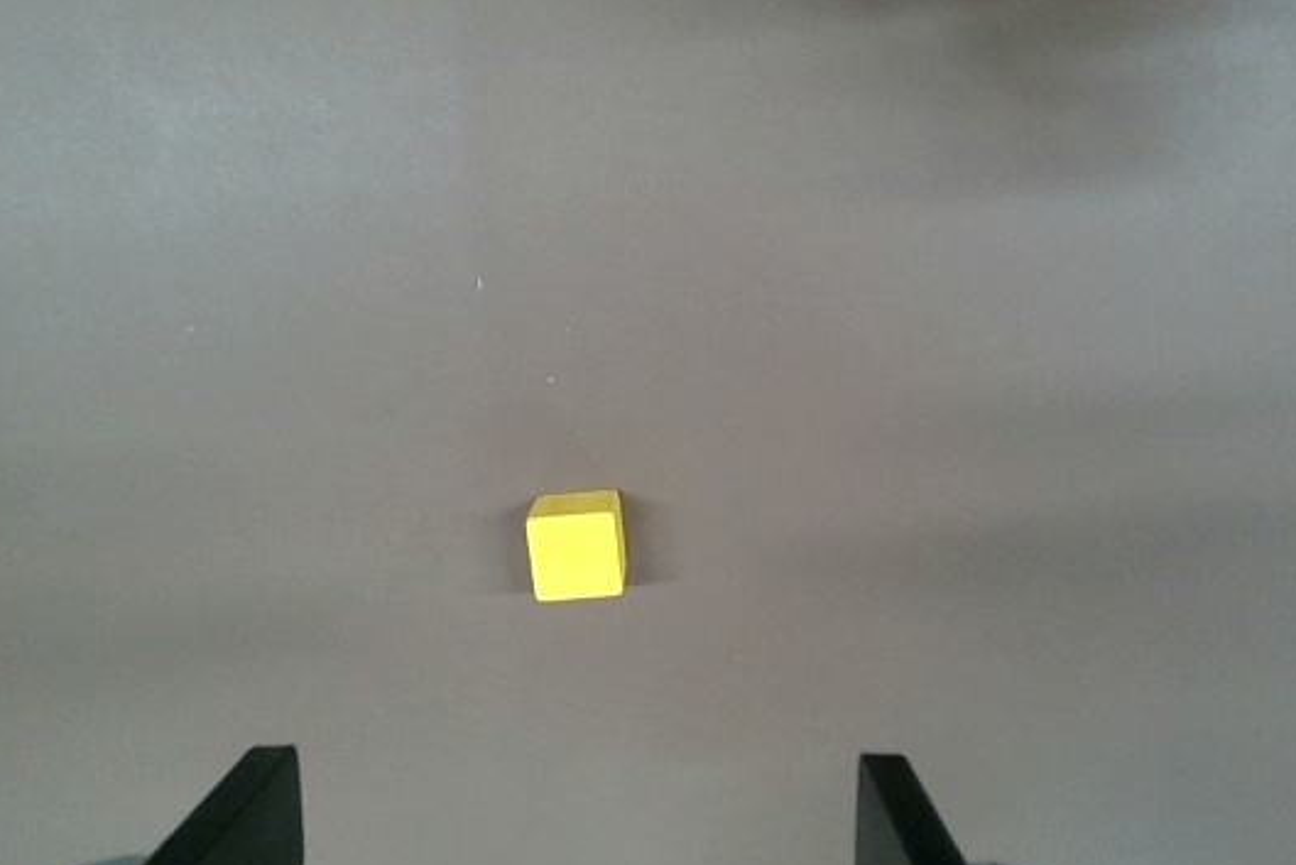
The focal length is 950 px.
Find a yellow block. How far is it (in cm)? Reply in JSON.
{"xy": [572, 528], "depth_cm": 52.1}
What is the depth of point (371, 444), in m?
0.57
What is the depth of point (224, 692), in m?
0.60
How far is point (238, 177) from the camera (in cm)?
53.5
